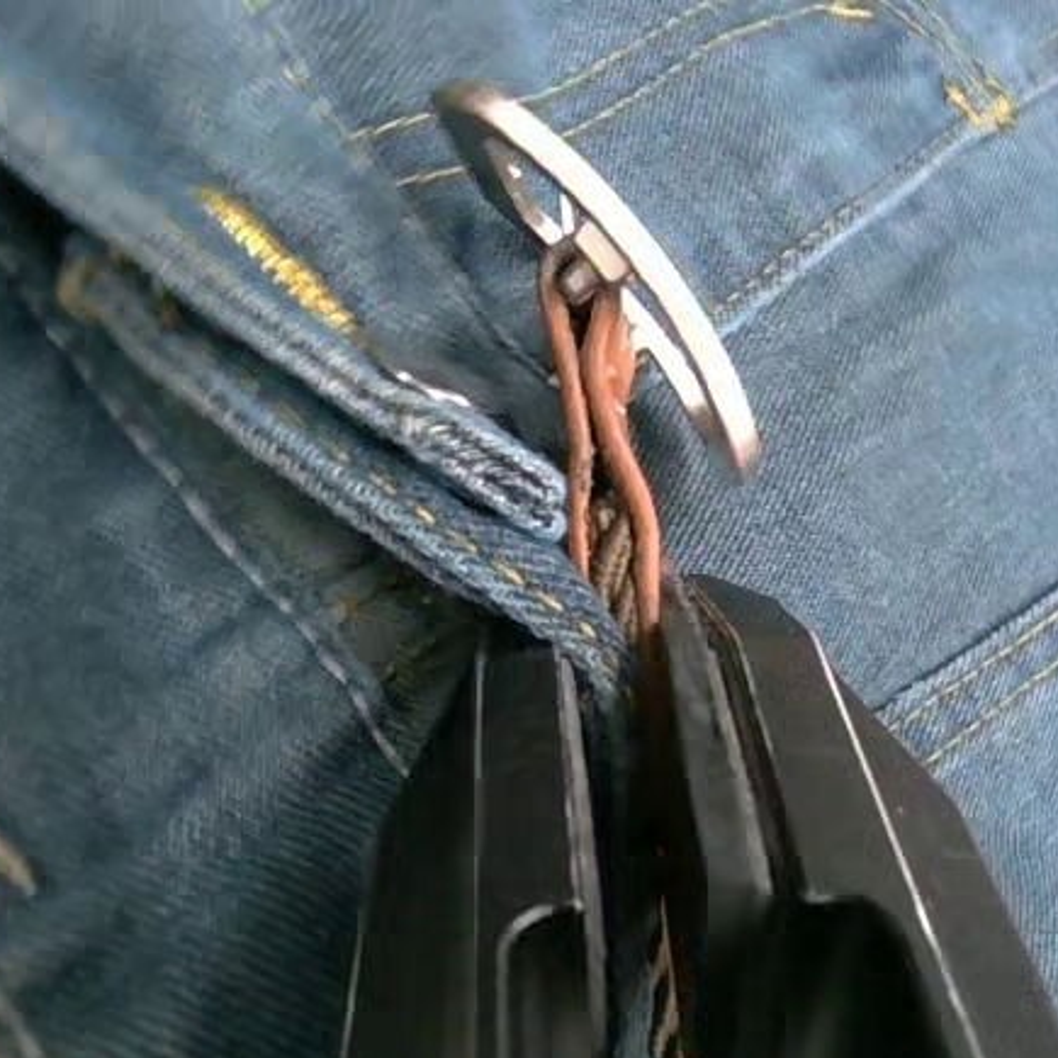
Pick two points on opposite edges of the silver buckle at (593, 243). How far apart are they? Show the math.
Physical size ≈ 4.3 cm
Edges: (451, 82), (756, 427)
Apparent size = √((756 - 451)² + (427 - 82)²) = 460 px
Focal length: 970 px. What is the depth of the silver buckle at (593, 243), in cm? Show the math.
Depth = focal length · physical size / apparent size = 970 · 4.3 / 460 = 9.1 cm
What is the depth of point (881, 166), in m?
0.13
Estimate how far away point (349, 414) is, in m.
0.08
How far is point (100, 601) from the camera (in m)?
0.08
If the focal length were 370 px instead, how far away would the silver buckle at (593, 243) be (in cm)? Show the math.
Depth = focal length · physical size / apparent size = 370 · 4.3 / 460 = 3.5 cm
